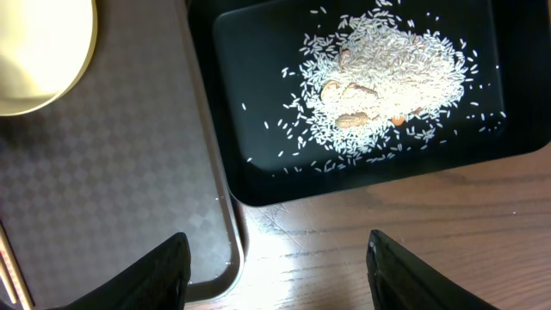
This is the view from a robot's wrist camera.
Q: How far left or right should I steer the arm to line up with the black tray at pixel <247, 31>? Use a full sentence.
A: To be in line with the black tray at pixel <247, 31>, the fingertips should slide 2.5 cm left.
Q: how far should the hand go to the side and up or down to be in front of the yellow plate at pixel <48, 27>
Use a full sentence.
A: Pointing the fingers straight at the yellow plate calls for a shift of 21.6 cm left and 7.1 cm up.
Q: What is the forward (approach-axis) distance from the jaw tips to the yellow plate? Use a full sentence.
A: In the gripper's forward direction, the gap from the tips to the yellow plate measures 21.8 cm.
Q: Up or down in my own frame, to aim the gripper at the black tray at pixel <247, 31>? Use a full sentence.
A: In the gripper frame, pointing straight at the black tray at pixel <247, 31> requires the gripper to move up.
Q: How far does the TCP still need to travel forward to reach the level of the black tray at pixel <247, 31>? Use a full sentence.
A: Counting only the direction the gripper points, the black tray at pixel <247, 31> is ahead of the jaw tips by 21.0 cm.
